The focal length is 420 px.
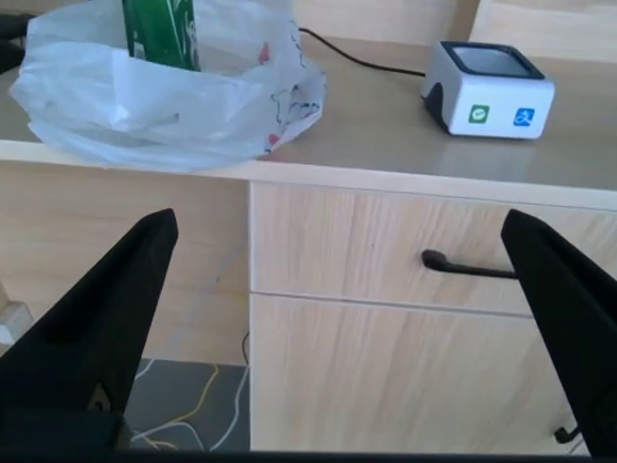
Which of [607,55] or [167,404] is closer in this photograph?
[607,55]

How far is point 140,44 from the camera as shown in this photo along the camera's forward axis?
0.376 m

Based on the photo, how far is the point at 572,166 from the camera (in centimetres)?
36.7

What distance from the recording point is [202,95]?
0.748 feet

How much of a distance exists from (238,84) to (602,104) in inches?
18.18

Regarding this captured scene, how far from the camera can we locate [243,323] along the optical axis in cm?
108.9

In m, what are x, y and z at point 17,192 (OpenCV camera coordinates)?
(-0.641, -0.086, 0.916)

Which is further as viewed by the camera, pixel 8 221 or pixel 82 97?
pixel 8 221

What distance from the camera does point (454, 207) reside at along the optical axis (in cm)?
36.4

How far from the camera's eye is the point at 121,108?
0.772 feet

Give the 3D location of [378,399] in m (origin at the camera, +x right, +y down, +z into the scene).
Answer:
(0.092, 0.222, 0.544)

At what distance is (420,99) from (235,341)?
2.846ft

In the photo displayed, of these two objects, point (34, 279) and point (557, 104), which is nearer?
point (557, 104)

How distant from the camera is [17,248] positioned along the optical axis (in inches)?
40.01

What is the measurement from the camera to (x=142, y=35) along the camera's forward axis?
37.2 cm

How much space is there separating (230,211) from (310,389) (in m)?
0.466

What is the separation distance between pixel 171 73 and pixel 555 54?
0.768 metres
